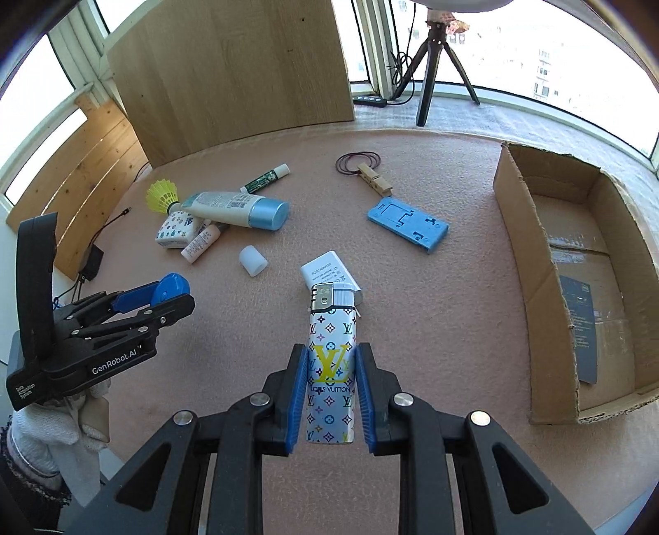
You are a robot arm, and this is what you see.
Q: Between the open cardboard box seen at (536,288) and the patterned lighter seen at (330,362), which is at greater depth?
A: open cardboard box
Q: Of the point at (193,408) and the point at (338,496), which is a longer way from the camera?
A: point at (193,408)
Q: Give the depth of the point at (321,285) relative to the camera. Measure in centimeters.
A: 13.1
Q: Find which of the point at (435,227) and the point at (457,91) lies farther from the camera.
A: point at (457,91)
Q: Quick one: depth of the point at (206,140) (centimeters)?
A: 44.0
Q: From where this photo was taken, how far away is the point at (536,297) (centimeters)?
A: 14.6
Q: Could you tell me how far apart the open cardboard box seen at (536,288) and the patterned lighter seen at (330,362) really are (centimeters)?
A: 16.2
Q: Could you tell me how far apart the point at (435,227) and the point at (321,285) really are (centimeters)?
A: 14.6
